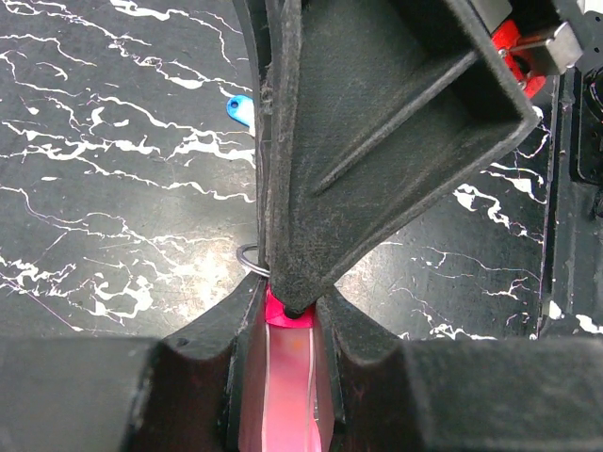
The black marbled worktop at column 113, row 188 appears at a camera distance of twenty-eight centimetres.
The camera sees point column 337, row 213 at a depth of ten centimetres.
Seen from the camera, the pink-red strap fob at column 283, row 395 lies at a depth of twelve centimetres.
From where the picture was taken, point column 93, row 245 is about twenty-seven centimetres away.
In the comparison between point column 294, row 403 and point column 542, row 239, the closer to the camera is point column 294, row 403.
